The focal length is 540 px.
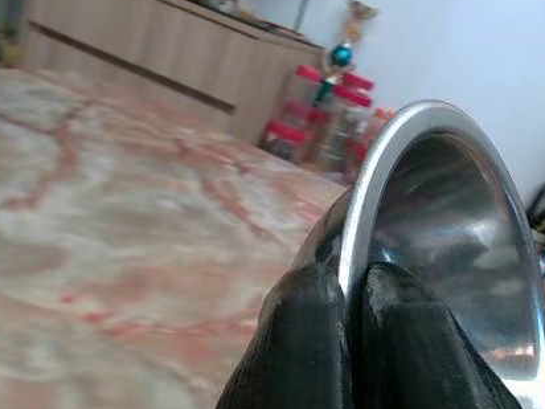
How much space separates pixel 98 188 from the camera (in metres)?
0.530

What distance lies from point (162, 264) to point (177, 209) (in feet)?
0.390

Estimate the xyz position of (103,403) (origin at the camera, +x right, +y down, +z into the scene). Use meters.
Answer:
(-0.088, 0.104, 0.279)

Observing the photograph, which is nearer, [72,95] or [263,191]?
[263,191]

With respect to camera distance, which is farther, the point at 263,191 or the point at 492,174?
the point at 263,191

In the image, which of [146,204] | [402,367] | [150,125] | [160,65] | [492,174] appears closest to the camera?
[402,367]

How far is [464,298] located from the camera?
0.182 meters

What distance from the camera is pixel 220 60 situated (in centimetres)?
119.2

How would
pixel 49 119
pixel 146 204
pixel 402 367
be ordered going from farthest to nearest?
pixel 49 119
pixel 146 204
pixel 402 367

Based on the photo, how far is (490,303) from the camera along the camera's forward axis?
7.18 inches

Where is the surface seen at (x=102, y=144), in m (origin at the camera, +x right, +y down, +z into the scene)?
(-0.198, -0.069, 0.649)

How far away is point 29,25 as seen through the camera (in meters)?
1.322

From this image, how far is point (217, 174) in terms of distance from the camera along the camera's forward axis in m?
0.700

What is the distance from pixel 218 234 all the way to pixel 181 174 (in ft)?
0.502

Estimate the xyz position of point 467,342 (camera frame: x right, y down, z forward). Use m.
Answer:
(0.026, 0.019, 0.070)

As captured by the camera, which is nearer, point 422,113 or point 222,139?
point 422,113

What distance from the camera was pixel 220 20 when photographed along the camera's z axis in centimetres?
117.0

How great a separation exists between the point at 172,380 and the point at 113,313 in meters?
0.069

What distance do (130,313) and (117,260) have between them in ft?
0.228

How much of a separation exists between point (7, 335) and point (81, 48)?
112.0 cm

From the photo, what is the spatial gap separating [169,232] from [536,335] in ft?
1.207

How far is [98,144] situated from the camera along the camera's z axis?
25.42 inches

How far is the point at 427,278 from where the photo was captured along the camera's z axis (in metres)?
0.179
